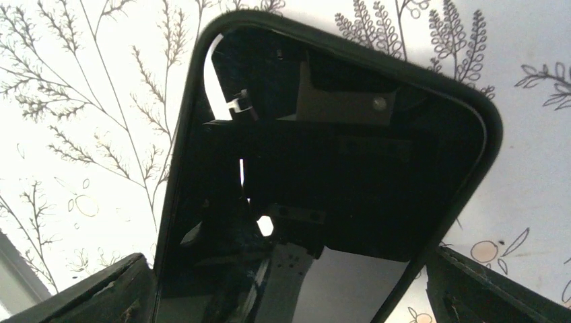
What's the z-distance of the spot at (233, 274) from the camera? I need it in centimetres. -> Somewhere near 11 cm.
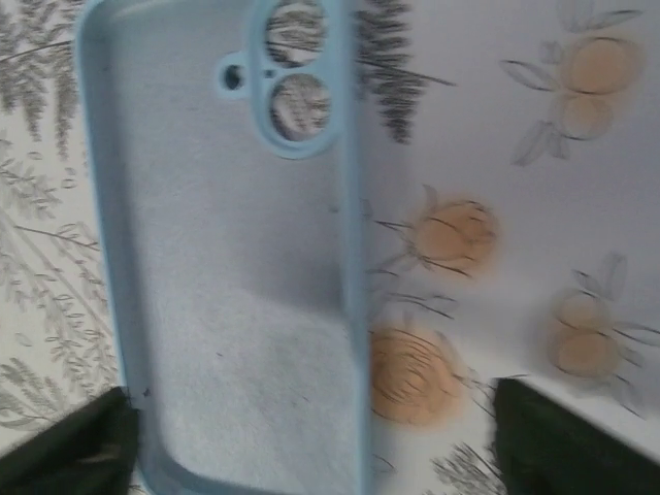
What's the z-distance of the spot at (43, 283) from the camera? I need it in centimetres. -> Somewhere near 15 cm.
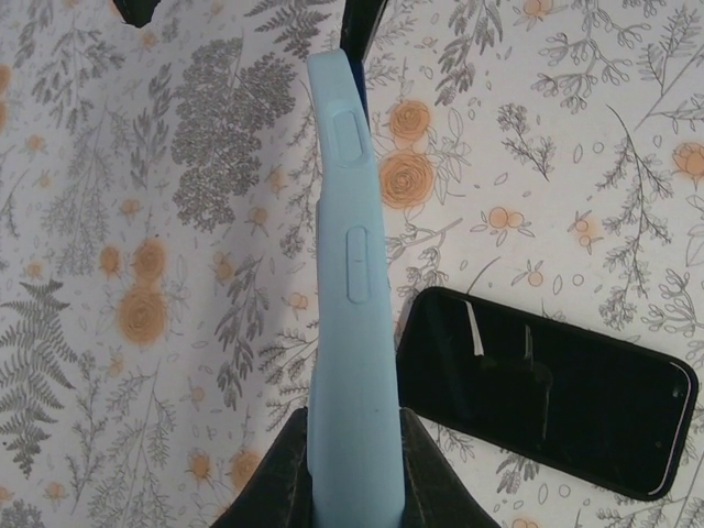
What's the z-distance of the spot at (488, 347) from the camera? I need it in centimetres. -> Somewhere near 27 cm.
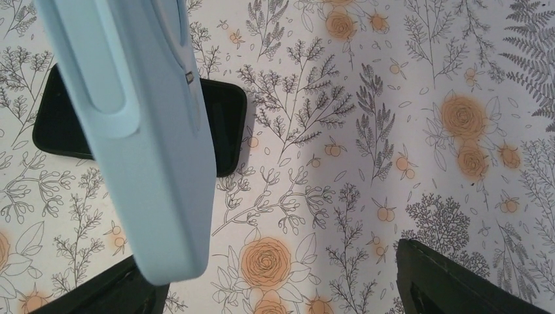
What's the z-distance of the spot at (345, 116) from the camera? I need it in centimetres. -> Somewhere near 25 cm.
